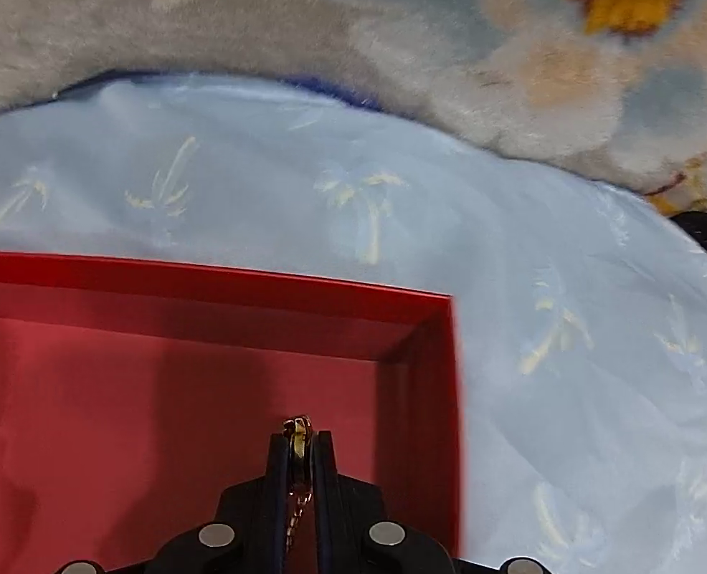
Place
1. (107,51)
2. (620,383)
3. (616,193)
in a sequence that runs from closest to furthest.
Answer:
(620,383) < (107,51) < (616,193)

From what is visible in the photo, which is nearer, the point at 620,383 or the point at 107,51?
the point at 620,383

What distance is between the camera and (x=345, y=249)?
6.96 inches

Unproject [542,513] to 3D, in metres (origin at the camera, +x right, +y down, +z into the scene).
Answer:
(0.075, 0.083, 0.142)

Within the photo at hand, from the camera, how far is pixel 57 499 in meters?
0.119

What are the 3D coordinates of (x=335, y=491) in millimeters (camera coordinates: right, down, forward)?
(-3, 41, 82)

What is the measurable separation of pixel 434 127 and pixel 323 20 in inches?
3.38

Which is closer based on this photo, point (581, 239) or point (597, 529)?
point (597, 529)

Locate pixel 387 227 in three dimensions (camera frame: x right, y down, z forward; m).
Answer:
(0.014, -0.025, 0.185)

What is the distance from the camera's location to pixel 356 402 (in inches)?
6.28

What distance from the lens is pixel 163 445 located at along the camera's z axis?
0.139m

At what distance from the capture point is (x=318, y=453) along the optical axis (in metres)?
0.100

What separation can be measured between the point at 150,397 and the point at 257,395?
4.0 centimetres

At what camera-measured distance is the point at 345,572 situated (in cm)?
6.0

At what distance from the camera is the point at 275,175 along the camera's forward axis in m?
0.192

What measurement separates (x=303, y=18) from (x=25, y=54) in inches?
7.46

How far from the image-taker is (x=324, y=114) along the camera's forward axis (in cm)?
22.4

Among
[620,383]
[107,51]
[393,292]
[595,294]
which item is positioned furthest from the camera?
[107,51]

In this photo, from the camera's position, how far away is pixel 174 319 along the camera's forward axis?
0.486 feet

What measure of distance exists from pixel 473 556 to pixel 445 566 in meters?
0.096

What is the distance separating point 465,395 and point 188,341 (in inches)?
4.20

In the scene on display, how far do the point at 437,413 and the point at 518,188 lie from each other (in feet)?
0.465
